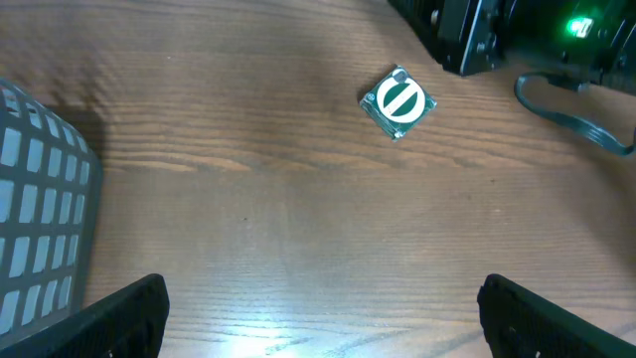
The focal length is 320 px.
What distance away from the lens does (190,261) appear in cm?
34.8

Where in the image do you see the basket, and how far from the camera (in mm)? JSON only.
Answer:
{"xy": [41, 229], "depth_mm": 241}

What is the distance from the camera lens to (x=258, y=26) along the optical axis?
40.0cm

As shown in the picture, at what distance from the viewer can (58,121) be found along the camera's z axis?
0.883ft

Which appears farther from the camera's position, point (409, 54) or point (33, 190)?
point (409, 54)

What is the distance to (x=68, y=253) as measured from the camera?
28.1 centimetres

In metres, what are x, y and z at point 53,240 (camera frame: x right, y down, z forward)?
(-0.215, 0.048, 0.256)

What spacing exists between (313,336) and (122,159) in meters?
0.287

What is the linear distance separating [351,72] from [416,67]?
0.085 m

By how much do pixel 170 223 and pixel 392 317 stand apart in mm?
265

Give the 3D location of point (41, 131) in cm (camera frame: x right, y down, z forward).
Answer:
(-20.7, -3.6, 23.6)

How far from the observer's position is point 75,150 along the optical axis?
11.10 inches

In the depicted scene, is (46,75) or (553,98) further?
(553,98)

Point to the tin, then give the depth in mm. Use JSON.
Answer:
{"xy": [400, 100], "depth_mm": 369}

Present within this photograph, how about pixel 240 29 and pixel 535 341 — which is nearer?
pixel 535 341

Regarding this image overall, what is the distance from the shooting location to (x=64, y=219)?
0.888 ft

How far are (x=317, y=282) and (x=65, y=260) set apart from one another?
0.236 metres

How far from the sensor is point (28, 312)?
23.4 cm

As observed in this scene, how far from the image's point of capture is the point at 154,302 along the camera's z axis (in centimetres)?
8.9
